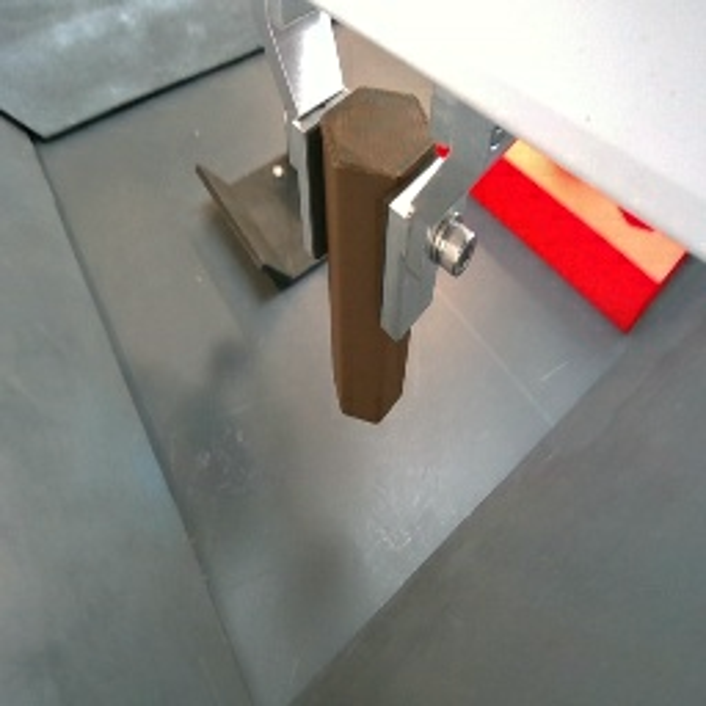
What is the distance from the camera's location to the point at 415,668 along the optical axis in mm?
211

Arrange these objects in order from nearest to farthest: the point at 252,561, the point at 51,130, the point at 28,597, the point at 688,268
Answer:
1. the point at 28,597
2. the point at 252,561
3. the point at 688,268
4. the point at 51,130

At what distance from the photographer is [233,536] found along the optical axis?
0.929 feet

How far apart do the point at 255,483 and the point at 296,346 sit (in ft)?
0.302

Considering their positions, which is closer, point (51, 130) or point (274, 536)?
point (274, 536)

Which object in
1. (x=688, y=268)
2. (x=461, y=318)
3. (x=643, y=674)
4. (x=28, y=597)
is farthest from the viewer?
(x=688, y=268)

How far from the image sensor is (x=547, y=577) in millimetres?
212

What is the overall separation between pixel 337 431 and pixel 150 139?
0.343 metres

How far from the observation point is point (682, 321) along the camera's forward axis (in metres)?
0.329

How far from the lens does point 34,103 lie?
18.14 inches

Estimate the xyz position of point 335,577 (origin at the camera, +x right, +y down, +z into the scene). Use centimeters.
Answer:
(-0.6, 10.7, 27.2)

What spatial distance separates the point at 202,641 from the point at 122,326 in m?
0.212

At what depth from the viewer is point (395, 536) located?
0.284 metres

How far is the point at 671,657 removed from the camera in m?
0.158

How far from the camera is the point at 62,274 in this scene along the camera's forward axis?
1.148ft

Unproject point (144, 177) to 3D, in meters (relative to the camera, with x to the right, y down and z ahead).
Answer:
(-0.209, -0.137, 0.445)

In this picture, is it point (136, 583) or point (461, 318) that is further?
point (461, 318)

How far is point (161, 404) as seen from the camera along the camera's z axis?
1.072ft

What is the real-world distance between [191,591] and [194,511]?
4.8 centimetres

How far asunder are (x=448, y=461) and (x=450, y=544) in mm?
50

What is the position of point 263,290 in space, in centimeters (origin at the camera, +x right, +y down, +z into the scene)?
(-7.1, -4.1, 37.7)

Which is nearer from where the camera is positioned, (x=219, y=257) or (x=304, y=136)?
(x=304, y=136)

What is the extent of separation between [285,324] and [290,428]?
0.244 feet
